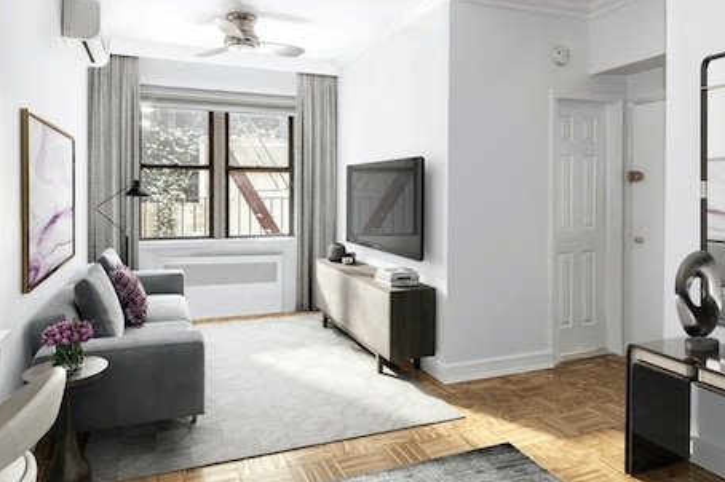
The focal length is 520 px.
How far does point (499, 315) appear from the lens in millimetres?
3772

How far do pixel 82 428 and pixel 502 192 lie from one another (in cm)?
290

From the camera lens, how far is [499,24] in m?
3.61

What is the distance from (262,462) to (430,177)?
220cm

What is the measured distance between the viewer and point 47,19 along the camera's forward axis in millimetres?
2850

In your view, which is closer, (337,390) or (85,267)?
(337,390)

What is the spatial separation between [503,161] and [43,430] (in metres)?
3.14

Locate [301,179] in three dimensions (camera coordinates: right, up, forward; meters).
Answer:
(-0.66, 0.67, 5.53)

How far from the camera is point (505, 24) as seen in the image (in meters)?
3.63

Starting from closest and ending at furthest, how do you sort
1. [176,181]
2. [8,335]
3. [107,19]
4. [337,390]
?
[8,335], [337,390], [107,19], [176,181]

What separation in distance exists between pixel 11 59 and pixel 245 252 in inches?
134

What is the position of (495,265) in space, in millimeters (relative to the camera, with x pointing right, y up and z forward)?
(939, -168, 3737)

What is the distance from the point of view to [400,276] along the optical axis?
3.78m

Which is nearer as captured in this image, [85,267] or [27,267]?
[27,267]

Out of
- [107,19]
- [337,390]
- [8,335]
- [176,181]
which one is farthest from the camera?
[176,181]

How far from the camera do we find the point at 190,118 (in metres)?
5.25

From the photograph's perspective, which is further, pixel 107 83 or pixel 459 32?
pixel 107 83

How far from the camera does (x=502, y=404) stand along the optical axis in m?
3.29

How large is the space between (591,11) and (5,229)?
3.97 metres

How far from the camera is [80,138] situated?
4.28m

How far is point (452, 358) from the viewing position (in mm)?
3647

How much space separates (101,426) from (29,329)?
603 mm

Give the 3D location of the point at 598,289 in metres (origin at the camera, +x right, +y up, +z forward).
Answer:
(1.84, -0.37, 4.18)
